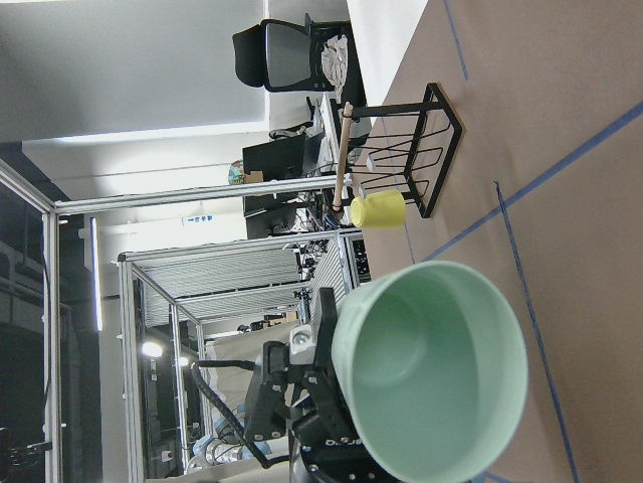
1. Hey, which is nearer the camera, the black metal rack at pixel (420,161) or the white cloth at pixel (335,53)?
black metal rack
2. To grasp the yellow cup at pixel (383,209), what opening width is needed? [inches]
2.5
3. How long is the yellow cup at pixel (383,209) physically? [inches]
3.9
